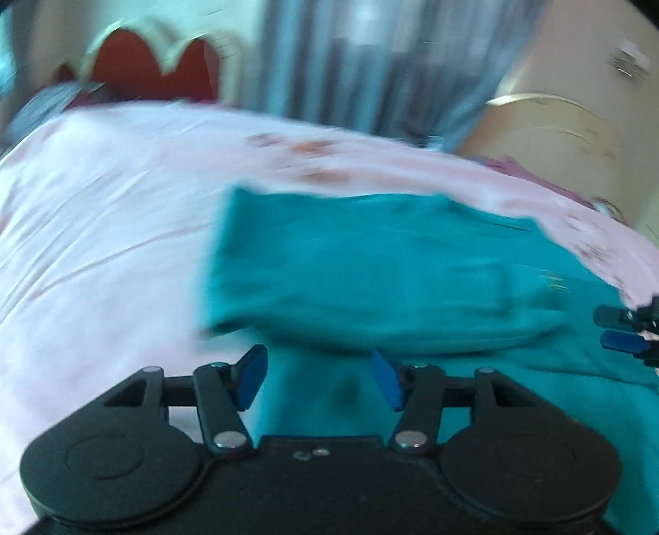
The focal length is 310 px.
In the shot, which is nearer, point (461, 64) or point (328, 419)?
point (328, 419)

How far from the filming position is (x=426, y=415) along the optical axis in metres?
0.071

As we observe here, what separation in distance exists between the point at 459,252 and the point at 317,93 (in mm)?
1383

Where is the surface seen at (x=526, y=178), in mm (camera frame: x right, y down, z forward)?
(1208, -589, 1437)

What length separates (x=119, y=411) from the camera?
61 mm

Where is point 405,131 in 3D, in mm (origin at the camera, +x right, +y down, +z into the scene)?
(439, -772, 1431)

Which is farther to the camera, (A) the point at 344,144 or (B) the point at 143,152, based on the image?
(A) the point at 344,144

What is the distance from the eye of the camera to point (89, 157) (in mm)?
314

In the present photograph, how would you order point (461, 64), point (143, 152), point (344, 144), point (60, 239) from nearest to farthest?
point (60, 239)
point (143, 152)
point (344, 144)
point (461, 64)

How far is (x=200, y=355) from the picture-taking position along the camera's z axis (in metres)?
0.175

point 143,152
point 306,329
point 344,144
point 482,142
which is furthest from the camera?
point 482,142

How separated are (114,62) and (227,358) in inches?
78.57

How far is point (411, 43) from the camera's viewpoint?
3.615 feet

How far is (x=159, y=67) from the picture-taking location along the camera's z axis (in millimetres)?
1208

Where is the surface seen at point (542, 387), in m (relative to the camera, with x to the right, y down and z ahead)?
(0.183, 0.090, 0.192)

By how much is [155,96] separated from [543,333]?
75.40 inches

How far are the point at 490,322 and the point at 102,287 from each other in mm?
322

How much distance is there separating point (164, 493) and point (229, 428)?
2.5 centimetres

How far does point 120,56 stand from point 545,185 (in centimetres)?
266.2

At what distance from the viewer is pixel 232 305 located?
18.8 centimetres

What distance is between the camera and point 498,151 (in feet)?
4.760

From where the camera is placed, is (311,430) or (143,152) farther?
(143,152)

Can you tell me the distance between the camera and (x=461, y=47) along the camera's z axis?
1096 mm
